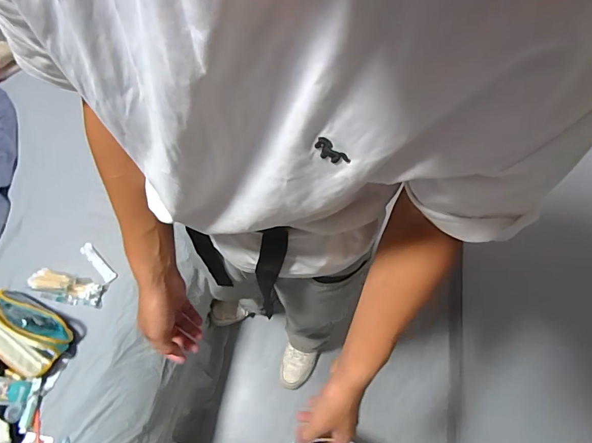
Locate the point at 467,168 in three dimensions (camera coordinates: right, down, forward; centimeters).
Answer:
(10.1, -3.1, 23.8)

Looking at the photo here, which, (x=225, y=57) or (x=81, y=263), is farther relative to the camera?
(x=81, y=263)

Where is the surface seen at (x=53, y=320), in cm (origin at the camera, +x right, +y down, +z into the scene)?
(-56.2, 23.1, 88.7)

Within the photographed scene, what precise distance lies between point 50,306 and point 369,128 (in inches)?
38.08

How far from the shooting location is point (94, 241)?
102.0 centimetres

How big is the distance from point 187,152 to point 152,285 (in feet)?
0.886

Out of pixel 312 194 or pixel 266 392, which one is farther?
pixel 266 392

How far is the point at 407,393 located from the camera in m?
1.347

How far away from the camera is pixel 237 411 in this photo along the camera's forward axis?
1.282 meters

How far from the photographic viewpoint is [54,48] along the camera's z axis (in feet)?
0.897

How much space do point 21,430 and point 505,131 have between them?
1.050m

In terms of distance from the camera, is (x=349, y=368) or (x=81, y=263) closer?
(x=349, y=368)

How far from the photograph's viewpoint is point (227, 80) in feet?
0.767

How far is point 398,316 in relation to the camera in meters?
0.452

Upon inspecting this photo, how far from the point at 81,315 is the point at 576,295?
1.039m

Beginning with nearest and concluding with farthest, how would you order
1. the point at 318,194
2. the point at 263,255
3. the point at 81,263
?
the point at 318,194
the point at 263,255
the point at 81,263

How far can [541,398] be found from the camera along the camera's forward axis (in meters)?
0.911

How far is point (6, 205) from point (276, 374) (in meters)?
0.972

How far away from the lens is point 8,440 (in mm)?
795

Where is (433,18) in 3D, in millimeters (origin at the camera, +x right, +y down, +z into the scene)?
(61, -91, 182)

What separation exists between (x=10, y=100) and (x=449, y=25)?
1.472 m

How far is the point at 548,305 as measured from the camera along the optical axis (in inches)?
31.78

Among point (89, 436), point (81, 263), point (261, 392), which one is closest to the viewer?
point (89, 436)
